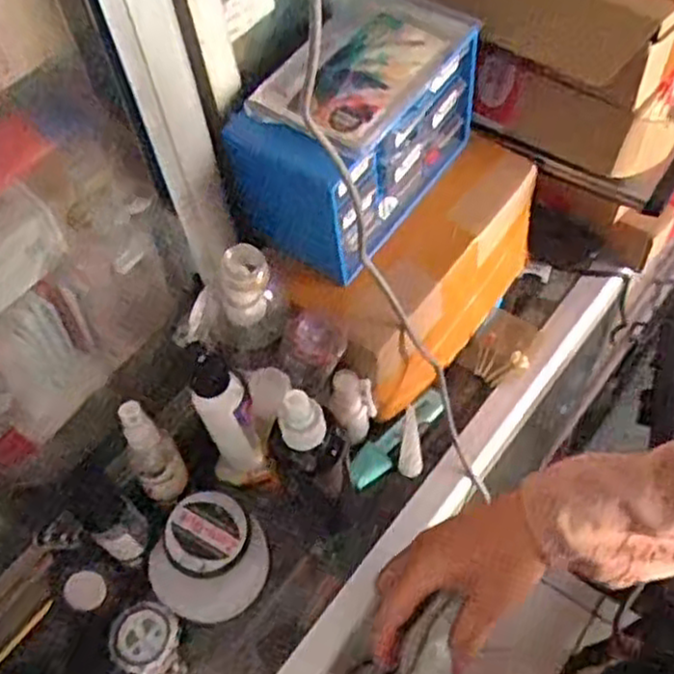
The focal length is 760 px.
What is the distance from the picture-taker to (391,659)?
18.34 inches

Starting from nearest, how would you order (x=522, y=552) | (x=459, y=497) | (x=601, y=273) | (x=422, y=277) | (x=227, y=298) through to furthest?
1. (x=522, y=552)
2. (x=227, y=298)
3. (x=459, y=497)
4. (x=601, y=273)
5. (x=422, y=277)

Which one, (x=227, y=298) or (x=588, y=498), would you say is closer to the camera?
(x=588, y=498)

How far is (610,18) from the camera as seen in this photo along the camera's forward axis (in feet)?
1.598

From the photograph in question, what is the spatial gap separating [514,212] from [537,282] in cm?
13.3

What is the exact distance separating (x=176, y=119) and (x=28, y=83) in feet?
0.257

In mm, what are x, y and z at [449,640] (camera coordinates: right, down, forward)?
(68, 184, 457)

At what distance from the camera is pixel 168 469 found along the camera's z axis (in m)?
0.552

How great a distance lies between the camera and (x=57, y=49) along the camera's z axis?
0.360 m

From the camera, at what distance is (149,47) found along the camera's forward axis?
1.262ft

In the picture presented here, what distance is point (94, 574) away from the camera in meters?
0.539

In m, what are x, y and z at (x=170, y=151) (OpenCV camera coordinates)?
(-0.094, -0.104, 0.431)

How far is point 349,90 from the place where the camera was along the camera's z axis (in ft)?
1.513

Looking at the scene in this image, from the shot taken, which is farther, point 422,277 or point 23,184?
point 422,277

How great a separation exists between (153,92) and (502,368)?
1.161 feet

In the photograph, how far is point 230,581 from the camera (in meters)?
0.544

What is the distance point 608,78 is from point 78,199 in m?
0.347

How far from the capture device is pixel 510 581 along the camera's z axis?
0.445m

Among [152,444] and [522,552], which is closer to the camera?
[522,552]

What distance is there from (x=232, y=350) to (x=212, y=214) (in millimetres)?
95

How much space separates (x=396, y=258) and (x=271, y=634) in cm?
36.9

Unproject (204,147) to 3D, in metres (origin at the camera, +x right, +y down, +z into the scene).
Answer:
(-0.078, -0.112, 0.453)

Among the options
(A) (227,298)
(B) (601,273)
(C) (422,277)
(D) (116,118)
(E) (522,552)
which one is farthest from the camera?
(C) (422,277)
